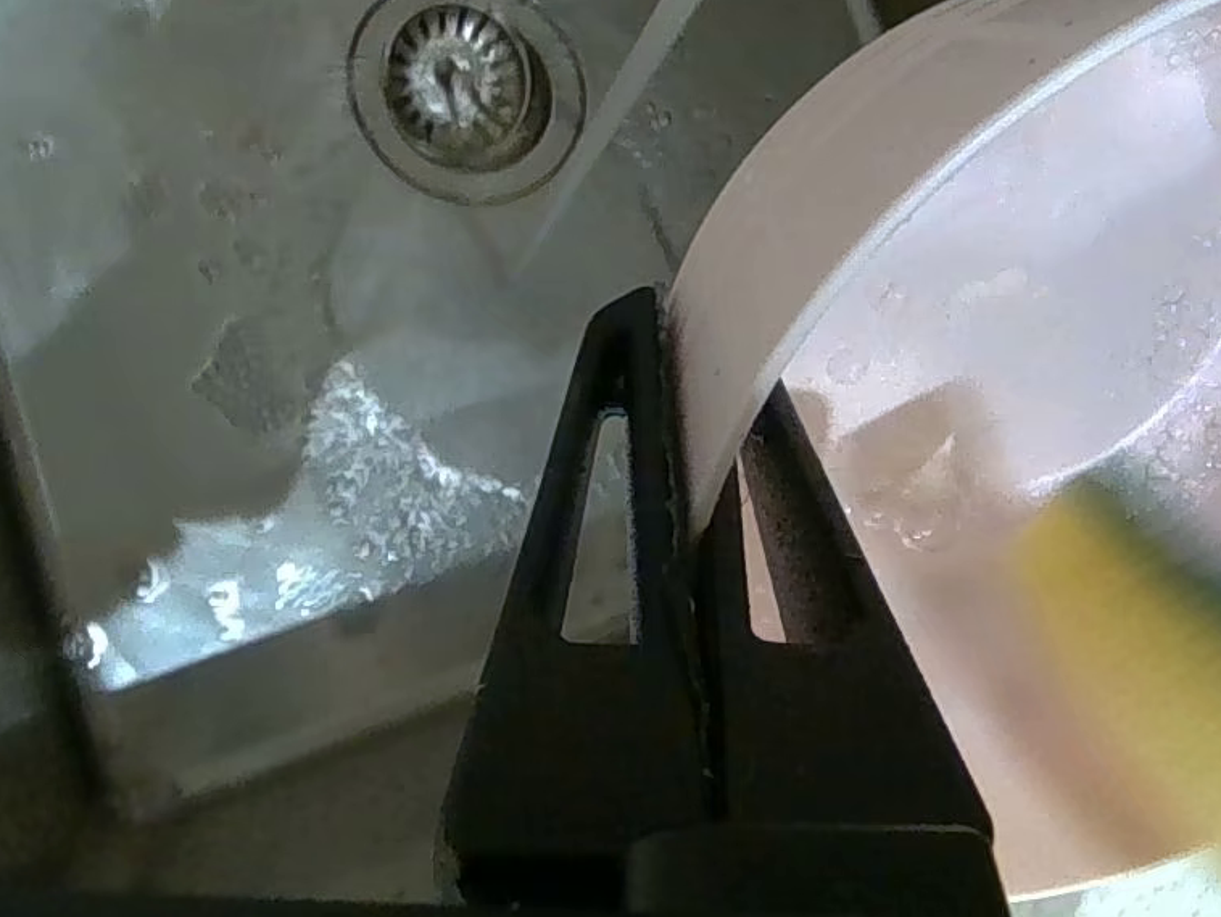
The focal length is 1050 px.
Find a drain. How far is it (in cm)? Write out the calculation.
Pixel: (463, 70)
Opposite edges: (354, 35), (572, 144)
Size in the image = √((572 − 354)² + (144 − 35)²) = 244 px
True size ≈ 11.8 cm
Depth = focal length × true size ÷ size in the image = 1050 × 11.8 ÷ 244 = 50.8 cm
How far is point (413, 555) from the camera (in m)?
0.469
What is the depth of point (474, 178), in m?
0.512
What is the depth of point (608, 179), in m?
0.531
